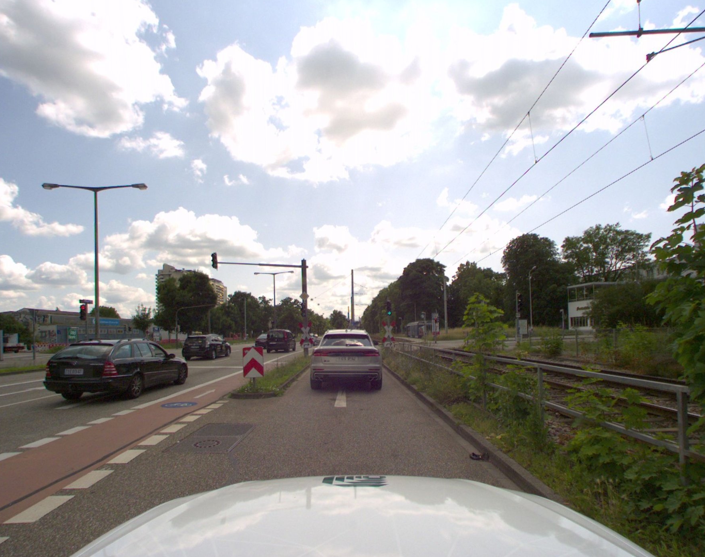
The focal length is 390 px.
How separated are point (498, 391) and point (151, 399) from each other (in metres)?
7.86

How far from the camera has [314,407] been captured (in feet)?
25.5

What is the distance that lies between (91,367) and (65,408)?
954 mm

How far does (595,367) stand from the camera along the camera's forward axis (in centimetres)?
388

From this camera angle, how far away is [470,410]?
20.6ft

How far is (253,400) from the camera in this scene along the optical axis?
29.1 ft

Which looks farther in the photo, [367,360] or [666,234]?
[367,360]

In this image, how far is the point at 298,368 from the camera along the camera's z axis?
14657 millimetres

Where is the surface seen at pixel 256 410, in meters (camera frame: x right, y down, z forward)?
(-1.91, 2.58, 7.40)

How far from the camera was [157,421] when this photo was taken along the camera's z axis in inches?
250

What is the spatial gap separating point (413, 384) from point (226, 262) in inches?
615

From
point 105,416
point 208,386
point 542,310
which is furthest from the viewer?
point 542,310

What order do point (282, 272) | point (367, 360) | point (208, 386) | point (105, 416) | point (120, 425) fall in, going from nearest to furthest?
point (120, 425) → point (105, 416) → point (367, 360) → point (208, 386) → point (282, 272)

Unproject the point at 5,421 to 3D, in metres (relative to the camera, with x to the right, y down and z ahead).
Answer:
(-6.13, 2.49, 6.53)

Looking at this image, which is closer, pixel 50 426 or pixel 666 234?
pixel 666 234

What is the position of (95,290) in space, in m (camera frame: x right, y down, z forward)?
(-14.44, 0.69, 21.77)

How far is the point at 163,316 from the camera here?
6878 cm

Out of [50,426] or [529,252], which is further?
[529,252]

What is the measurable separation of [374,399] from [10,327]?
6954cm

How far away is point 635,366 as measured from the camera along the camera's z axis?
13066 mm

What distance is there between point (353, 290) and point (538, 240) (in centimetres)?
3666

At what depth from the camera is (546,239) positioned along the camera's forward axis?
74.2 m

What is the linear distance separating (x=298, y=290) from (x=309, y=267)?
1.52 meters
